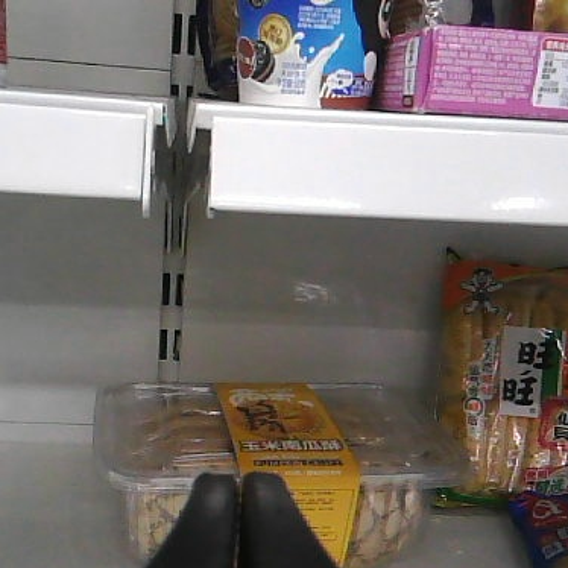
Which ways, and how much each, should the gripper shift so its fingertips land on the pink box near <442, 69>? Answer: 3.3 inches right, 2.6 inches up, 9.1 inches forward
